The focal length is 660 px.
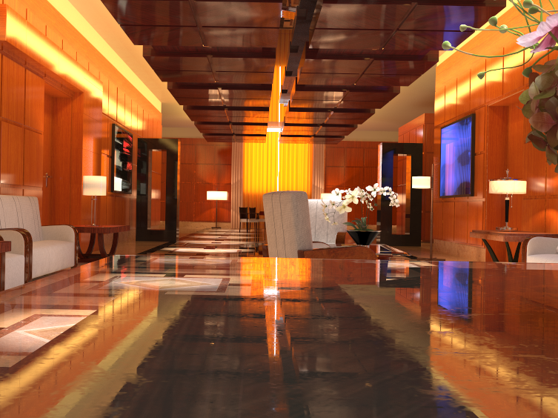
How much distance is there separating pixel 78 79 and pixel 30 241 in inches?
185

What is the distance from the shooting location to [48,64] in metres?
9.06

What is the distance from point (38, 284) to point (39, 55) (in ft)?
28.6

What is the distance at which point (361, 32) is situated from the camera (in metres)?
9.08

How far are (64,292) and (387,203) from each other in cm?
1555

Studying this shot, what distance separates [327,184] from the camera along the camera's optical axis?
27550 mm

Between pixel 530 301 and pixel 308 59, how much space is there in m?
10.3

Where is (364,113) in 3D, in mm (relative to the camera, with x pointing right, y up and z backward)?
(2159, 2397, -16628)

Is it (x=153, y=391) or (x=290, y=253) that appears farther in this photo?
(x=290, y=253)

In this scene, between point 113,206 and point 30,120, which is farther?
point 113,206

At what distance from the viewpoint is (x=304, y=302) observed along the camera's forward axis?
654 mm

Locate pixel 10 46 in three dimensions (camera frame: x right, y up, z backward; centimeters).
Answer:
(-323, 196, -779)

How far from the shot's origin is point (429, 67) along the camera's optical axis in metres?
11.2

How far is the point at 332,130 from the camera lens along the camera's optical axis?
2029cm

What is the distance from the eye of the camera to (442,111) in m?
13.8

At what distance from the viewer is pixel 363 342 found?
47 centimetres

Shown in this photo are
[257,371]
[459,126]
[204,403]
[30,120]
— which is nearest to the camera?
[204,403]

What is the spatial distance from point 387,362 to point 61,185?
438 inches

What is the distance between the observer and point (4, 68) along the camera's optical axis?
7.85 meters

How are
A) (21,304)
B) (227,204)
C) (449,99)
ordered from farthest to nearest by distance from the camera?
1. (227,204)
2. (449,99)
3. (21,304)

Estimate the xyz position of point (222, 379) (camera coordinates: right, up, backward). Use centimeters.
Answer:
(-3, -9, -35)

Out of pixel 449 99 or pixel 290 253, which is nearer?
pixel 290 253

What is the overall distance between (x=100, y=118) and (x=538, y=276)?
38.9ft
